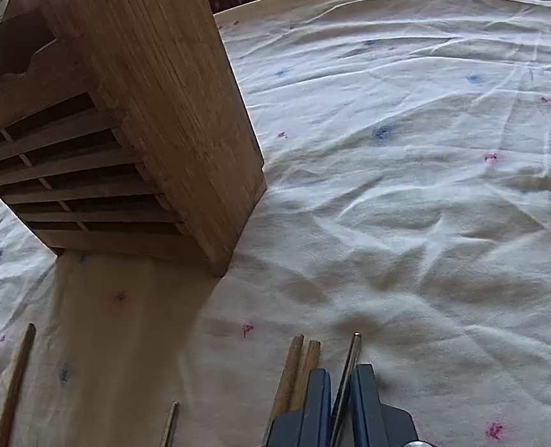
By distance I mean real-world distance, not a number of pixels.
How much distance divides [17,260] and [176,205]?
0.189 meters

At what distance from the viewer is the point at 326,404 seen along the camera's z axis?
9.4cm

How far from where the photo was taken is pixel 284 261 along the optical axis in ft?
0.523

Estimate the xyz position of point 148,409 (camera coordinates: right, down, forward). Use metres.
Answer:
(-0.051, 0.069, 0.134)

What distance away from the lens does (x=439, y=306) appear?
124 millimetres

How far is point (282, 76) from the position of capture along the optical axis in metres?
0.278

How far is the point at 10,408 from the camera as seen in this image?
0.157 metres

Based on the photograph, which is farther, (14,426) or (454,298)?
(14,426)

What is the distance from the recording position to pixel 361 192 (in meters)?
0.172

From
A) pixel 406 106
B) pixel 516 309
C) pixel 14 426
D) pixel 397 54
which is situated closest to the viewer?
pixel 516 309

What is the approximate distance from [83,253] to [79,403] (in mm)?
95

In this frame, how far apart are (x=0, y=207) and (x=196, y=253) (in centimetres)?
30.0

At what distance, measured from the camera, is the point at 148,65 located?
0.117 m

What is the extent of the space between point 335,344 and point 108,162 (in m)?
0.102

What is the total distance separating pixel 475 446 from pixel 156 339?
12.7 cm

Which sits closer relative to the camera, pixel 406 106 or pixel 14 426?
pixel 14 426

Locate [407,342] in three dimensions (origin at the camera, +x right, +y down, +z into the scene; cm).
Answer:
(4.3, 3.9, 11.9)

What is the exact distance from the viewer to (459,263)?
13.1 centimetres

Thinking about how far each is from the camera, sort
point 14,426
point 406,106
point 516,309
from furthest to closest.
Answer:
point 406,106 → point 14,426 → point 516,309

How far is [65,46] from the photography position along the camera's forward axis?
93 mm

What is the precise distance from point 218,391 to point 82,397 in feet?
0.231

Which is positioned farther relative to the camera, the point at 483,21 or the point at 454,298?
the point at 483,21

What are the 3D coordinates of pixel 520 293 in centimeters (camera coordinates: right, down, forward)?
(8.4, 2.3, 11.5)
